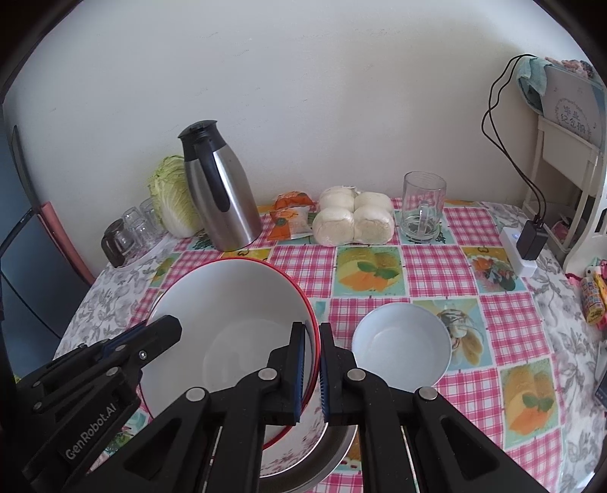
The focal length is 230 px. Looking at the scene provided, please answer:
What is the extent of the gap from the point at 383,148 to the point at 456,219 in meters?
0.235

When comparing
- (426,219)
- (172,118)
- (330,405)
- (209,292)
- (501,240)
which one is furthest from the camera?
(172,118)

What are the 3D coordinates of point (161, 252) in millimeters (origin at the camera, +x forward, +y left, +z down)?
(541, 394, -39)

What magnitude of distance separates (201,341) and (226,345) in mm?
19

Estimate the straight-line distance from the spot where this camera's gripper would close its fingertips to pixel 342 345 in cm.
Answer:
18.5

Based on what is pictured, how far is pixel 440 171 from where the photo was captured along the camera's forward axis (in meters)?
0.484

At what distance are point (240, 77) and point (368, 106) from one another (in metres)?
0.299

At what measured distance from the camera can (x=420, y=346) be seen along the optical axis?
24.3cm

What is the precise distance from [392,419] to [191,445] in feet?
0.188

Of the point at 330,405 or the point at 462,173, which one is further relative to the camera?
the point at 462,173

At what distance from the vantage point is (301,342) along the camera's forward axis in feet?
0.323

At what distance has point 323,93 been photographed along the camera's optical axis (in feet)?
1.327

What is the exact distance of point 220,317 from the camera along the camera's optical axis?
0.156 meters

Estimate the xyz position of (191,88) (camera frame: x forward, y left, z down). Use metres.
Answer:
(0.397, 0.291, -0.447)

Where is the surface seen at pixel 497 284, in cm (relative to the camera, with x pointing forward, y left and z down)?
(29.7, -32.1, 2.9)

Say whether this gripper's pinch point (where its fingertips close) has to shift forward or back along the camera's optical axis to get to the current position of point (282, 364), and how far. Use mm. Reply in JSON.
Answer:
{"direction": "back", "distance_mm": 43}

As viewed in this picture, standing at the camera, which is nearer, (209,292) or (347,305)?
(209,292)

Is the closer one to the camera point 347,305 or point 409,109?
point 347,305

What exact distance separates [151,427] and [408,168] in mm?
614

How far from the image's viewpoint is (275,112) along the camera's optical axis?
447 millimetres

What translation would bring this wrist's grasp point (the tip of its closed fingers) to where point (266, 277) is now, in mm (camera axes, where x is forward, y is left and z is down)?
(3, 25, -31)

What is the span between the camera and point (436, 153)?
45.4 centimetres

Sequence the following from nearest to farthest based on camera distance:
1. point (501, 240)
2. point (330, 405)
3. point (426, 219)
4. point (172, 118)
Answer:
1. point (330, 405)
2. point (426, 219)
3. point (501, 240)
4. point (172, 118)

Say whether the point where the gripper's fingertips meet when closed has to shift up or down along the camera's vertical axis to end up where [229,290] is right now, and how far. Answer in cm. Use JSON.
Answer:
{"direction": "up", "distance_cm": 2.1}

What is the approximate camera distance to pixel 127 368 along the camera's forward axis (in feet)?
0.246

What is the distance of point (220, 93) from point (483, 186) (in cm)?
71.6

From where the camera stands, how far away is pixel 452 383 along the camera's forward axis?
222 mm
